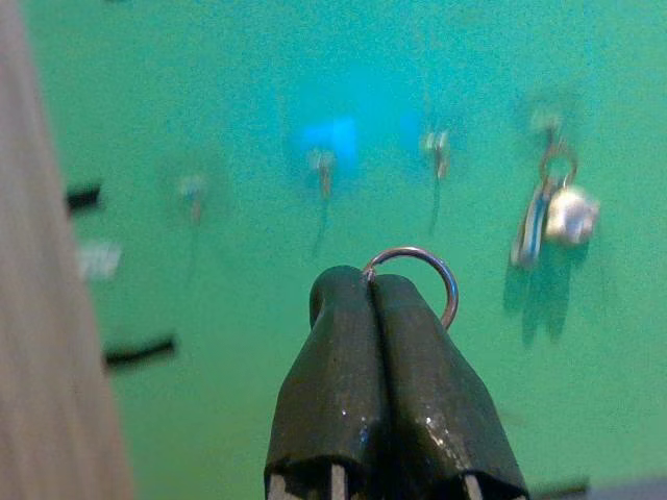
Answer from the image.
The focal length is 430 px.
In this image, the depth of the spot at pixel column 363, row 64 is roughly 30.2 centimetres.
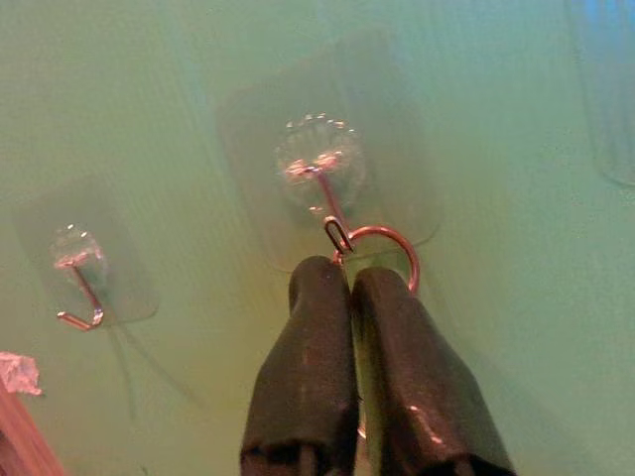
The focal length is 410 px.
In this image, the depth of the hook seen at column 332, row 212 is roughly 11.5 centimetres.
